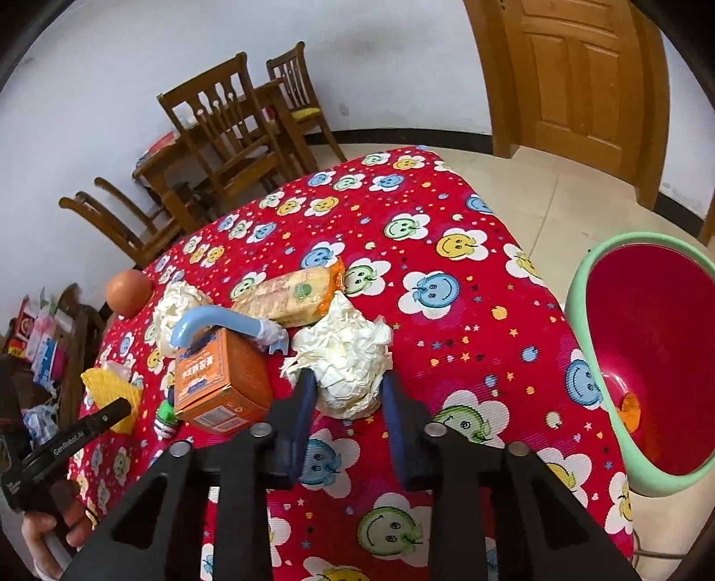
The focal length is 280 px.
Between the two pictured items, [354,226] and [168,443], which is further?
[354,226]

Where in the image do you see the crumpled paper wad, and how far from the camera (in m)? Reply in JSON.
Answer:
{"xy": [344, 353], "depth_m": 0.119}

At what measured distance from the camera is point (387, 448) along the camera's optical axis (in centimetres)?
11.8

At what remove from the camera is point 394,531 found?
0.092 metres

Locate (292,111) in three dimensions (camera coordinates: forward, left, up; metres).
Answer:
(1.384, 0.365, 1.218)

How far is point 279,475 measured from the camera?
62 mm

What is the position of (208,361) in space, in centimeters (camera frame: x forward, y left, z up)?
(13.1, 7.6, -2.9)

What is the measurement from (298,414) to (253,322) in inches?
3.40

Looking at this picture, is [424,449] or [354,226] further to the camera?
[354,226]

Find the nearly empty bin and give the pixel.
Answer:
[648,358]

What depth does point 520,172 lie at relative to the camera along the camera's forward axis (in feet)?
3.611

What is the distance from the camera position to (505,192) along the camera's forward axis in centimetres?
104.7

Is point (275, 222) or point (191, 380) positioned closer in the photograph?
point (191, 380)

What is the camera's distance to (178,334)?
5.10 inches

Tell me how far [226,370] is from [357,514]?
0.095m

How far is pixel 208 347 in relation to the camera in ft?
0.455

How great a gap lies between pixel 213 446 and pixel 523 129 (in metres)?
1.850

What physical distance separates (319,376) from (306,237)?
16.7 cm

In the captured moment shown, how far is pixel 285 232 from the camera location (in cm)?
27.2

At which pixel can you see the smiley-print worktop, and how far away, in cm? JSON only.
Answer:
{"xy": [452, 286], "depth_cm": 16.2}
